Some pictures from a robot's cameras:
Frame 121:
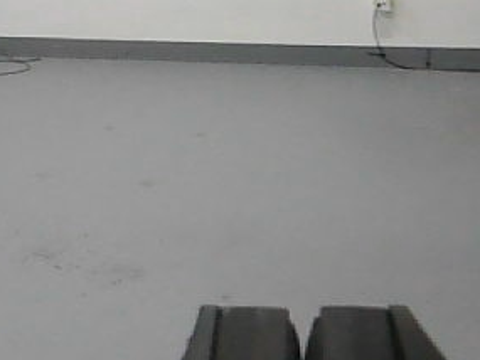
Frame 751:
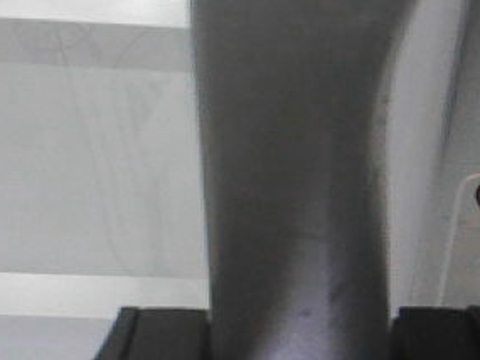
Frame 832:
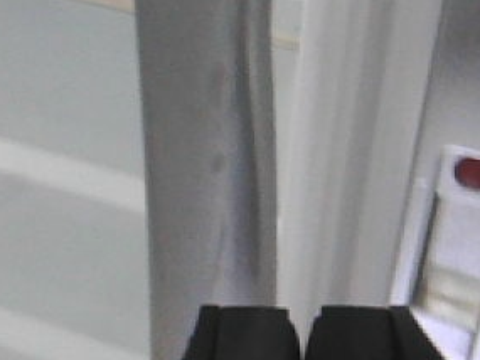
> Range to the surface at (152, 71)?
0.22 m.
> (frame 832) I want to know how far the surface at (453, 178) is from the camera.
0.24 m.
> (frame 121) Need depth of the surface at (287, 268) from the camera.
2.06 m.
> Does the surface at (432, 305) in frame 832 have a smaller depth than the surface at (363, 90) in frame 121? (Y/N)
Y.
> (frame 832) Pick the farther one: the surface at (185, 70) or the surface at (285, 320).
The surface at (185, 70).
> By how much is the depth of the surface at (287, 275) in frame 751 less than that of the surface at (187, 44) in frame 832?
0.11 m.
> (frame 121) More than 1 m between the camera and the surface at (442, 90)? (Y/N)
Y.
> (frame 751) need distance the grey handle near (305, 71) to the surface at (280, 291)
0.03 m.
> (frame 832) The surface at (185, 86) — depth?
0.21 m.
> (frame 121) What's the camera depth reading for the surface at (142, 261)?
2.14 m.
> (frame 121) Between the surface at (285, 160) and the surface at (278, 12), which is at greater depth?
The surface at (278, 12).
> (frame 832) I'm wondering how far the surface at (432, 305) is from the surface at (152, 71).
0.11 m.
